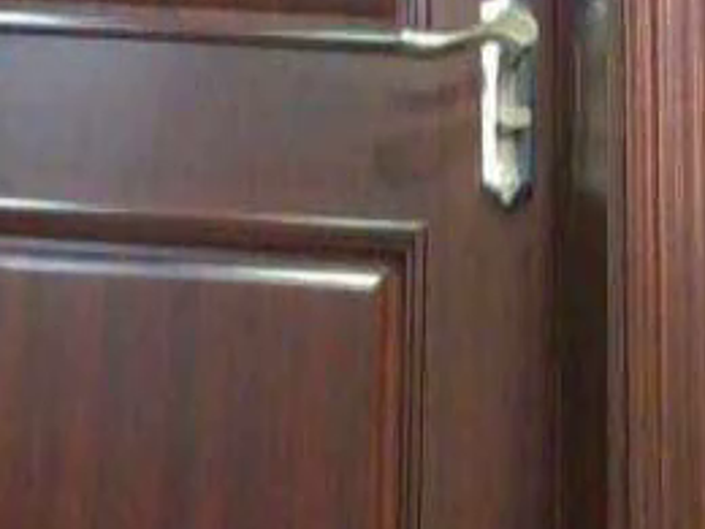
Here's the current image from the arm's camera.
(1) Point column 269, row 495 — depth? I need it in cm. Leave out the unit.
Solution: 74.0
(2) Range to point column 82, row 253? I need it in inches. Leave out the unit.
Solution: 29.7
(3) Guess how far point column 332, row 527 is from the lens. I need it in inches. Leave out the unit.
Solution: 29.3
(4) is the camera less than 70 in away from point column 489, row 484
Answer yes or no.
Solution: yes
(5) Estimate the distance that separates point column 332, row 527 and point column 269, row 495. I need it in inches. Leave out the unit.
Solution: 2.2
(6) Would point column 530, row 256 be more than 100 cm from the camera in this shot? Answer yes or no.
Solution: no
